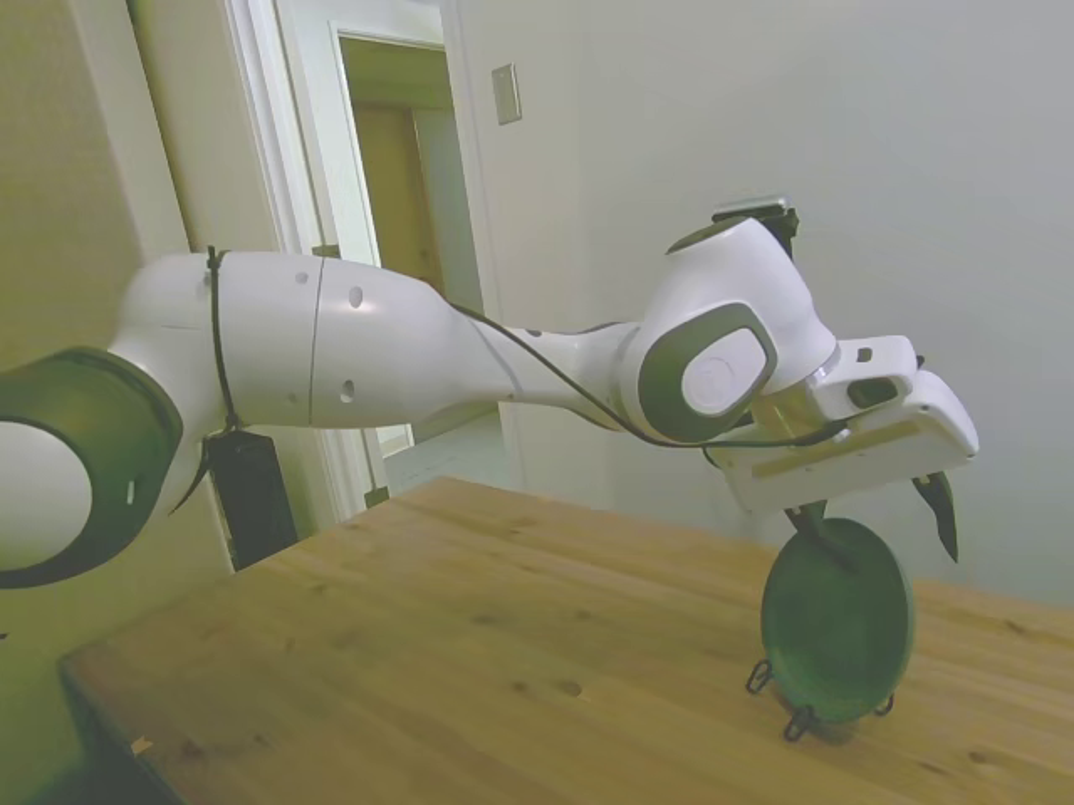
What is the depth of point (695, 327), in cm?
45.4
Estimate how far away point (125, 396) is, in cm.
32.9
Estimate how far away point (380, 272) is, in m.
0.404
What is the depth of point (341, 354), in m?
0.376
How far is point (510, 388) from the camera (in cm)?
53.6
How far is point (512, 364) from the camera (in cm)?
53.3
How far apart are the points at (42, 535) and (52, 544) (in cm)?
0.6
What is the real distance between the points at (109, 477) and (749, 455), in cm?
46.7
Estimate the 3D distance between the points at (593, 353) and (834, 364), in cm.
18.4
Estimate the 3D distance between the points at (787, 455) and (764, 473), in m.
0.028
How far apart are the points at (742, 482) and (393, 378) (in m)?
0.346
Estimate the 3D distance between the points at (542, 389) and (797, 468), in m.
0.227
